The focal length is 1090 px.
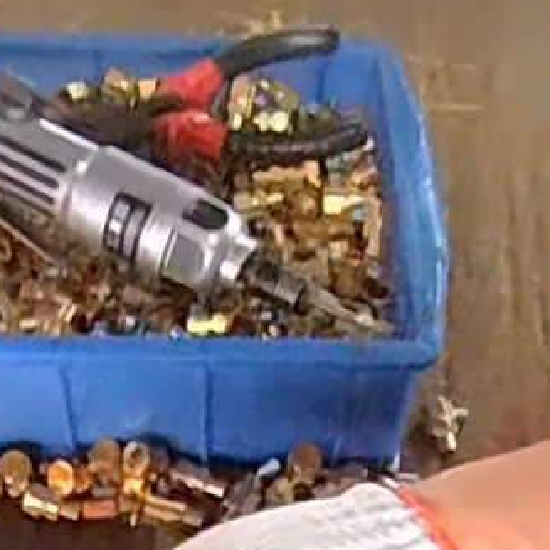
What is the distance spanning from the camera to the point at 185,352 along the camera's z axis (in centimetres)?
40.0

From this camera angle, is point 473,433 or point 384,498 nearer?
point 384,498

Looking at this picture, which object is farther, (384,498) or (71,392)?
(71,392)

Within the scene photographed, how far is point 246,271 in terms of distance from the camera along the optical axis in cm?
43.3

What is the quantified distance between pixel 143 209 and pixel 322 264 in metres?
0.084

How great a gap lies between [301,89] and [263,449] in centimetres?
18.0

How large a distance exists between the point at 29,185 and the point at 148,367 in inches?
3.99

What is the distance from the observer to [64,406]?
0.426 meters

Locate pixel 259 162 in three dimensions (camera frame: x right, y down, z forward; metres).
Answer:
(-0.007, -0.050, 0.492)

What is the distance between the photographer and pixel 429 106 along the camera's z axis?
0.650 metres

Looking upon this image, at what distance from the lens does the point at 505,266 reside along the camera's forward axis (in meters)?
0.559

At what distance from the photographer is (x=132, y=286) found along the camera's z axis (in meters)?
0.457

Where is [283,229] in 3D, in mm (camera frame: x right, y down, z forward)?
(3, -19, 475)

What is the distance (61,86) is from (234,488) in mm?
223

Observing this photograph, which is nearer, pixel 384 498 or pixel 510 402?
pixel 384 498

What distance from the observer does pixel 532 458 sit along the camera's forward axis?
1.190ft

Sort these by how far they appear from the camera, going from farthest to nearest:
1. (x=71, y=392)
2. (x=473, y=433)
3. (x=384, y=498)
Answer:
(x=473, y=433) → (x=71, y=392) → (x=384, y=498)

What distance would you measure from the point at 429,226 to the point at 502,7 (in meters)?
0.369

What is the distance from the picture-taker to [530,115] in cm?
66.2

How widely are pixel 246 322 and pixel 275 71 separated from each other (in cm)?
14.5

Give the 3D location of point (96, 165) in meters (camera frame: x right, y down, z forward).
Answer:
(-0.074, -0.045, 0.451)

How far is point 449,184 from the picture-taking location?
0.580m

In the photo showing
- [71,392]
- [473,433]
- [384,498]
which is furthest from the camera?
[473,433]
